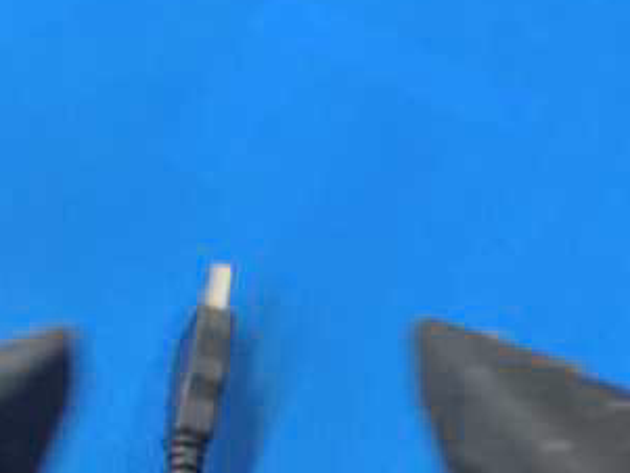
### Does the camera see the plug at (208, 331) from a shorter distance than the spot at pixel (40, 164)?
yes

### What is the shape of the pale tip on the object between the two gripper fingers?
The pale tip is rectangular.

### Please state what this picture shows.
The picture shows a black cable with a silver-tipped USB-style plug on a plain blue surface, between two dark gripper fingers.

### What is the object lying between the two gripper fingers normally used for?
Connecting electronic devices for power or data

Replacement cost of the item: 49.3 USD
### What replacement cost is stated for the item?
The stated replacement cost is 49.3 USD.

